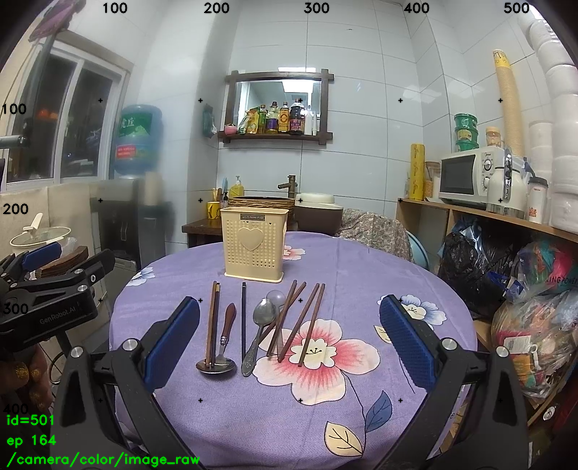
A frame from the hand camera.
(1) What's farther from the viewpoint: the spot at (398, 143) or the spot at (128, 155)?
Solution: the spot at (398, 143)
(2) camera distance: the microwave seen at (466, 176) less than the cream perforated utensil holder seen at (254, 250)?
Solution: nope
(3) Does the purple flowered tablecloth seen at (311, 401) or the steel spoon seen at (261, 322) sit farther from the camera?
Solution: the steel spoon
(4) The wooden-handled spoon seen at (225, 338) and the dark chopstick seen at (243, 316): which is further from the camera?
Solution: the dark chopstick
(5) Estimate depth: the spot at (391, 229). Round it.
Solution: 100 centimeters
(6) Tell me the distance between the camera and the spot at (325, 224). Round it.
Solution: 100 centimeters
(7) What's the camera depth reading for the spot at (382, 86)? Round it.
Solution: 125 centimeters
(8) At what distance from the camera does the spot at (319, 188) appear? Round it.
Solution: 144 centimeters
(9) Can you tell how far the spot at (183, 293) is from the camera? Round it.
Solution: 39 centimeters
